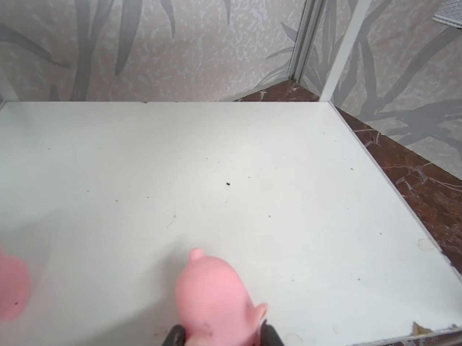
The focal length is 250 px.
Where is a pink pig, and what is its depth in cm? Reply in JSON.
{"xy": [220, 317], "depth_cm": 8.9}
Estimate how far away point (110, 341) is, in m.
0.105
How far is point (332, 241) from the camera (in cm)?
14.5
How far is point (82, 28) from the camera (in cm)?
33.8
